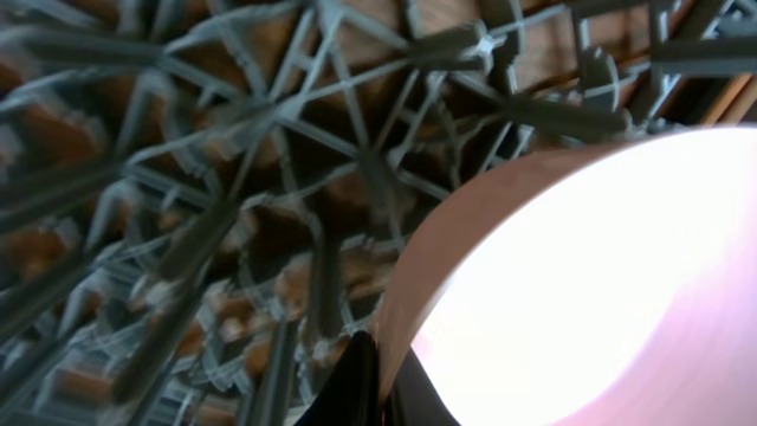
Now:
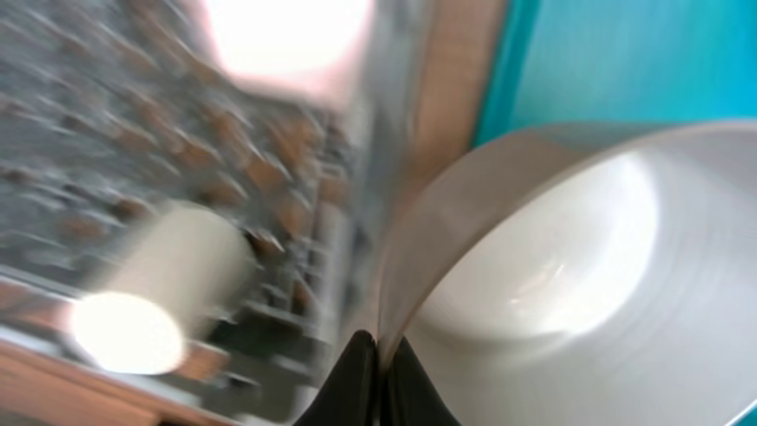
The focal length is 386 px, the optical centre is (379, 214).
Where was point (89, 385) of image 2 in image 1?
out of view
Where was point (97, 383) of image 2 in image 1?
out of view
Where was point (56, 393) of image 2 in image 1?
out of view
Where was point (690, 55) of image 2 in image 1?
out of view
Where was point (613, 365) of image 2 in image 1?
out of view
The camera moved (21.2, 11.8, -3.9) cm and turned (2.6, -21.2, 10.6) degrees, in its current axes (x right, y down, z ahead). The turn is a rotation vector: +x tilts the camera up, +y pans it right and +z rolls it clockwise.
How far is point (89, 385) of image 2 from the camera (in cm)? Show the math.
Match in image 1: out of view, so can't triangulate
Depth by eye ≈ 35.6 cm
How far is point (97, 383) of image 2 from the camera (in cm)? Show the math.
Match in image 1: out of view, so can't triangulate
Depth by eye ≈ 35.4 cm
